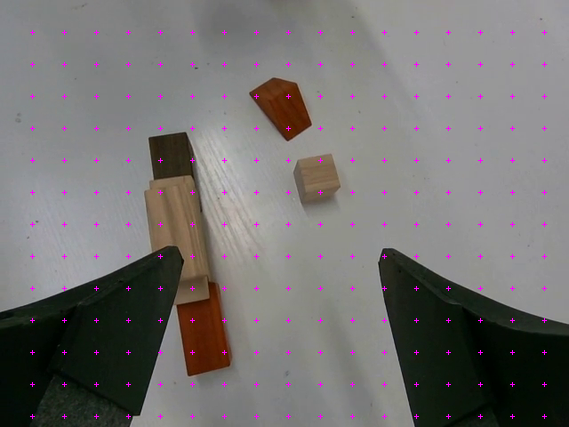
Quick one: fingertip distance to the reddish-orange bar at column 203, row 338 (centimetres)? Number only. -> 13.0
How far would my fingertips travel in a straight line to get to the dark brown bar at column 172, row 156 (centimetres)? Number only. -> 16.0
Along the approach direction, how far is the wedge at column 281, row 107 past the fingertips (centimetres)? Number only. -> 17.8
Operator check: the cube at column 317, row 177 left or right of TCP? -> right
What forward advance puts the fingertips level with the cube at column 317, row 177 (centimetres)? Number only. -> 11.9
